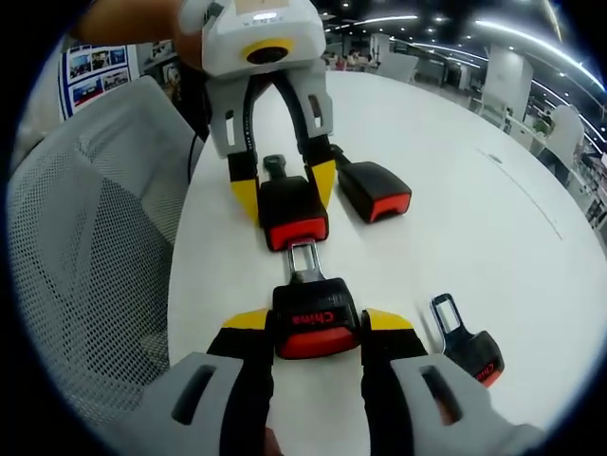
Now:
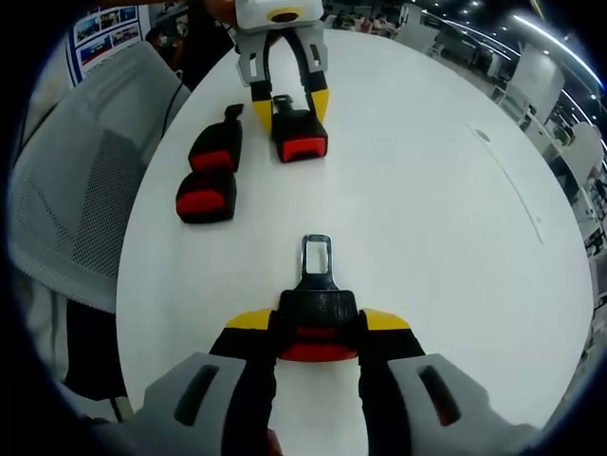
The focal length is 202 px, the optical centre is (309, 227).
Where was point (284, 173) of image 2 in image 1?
[369, 233]
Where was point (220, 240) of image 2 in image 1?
hidden
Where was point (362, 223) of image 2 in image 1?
[455, 271]
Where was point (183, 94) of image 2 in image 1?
[198, 144]
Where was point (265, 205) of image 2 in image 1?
[367, 273]
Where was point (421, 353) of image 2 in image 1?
on the gripper
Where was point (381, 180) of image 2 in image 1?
[450, 224]
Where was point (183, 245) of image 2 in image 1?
hidden
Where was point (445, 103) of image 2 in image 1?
[454, 132]
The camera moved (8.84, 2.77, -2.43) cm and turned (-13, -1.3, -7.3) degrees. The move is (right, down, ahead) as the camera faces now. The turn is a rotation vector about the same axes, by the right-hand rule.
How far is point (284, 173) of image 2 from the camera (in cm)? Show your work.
In image 1: (369, 233)
Lens distortion: small
Without the rotation = (369, 233) rotated by (13, 1.3, 7.3) degrees = (377, 195)
Parallax in x = 377 - 284 = 93 px
Pixels from centre = 377 - 309 = 68 px
Depth = (focal length * move right - pixels from centre * move ahead) / parallax = (202 * 8.84 - 68 * (-2.43)) / 93 = (1785.68 - (-165.24)) / 93 = 1950.92 / 93 = 21.0 cm
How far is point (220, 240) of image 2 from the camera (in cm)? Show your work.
In image 1: hidden, so can't triangulate
Depth by eye: about 16.2 cm
